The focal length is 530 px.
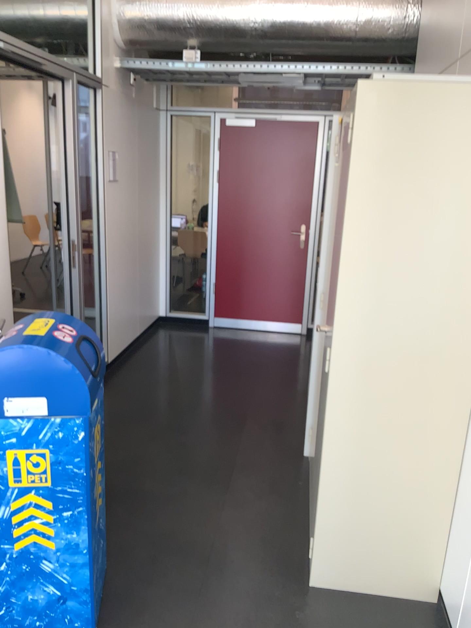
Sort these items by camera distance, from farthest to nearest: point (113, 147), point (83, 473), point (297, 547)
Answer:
point (113, 147), point (297, 547), point (83, 473)

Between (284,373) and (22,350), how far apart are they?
10.0 feet

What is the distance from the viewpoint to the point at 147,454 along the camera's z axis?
305 cm

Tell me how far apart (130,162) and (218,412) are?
2.27 meters

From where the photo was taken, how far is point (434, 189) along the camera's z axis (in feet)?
5.60

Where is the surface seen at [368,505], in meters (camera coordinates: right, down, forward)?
(0.50, 0.74, 2.02)

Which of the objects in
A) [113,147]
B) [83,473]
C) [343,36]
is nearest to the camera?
[83,473]

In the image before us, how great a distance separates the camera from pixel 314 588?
2.12m

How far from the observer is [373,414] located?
1.93m

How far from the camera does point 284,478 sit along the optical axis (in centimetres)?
286

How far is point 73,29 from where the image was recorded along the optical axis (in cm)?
382

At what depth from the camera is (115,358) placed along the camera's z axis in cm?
445

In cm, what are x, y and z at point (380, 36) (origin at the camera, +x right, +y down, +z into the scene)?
(99, -189, 363)

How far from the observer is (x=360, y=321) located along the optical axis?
6.06 feet

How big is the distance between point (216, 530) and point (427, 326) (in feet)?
4.44

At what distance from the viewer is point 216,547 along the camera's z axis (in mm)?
2316

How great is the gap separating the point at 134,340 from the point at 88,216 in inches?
54.7

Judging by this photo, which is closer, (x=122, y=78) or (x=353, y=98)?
(x=353, y=98)

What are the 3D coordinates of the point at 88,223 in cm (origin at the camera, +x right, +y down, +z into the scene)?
(-109, -66, 390)

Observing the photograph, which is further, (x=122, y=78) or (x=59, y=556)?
(x=122, y=78)

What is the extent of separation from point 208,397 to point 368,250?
2324 millimetres

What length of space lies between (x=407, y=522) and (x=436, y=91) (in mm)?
1536
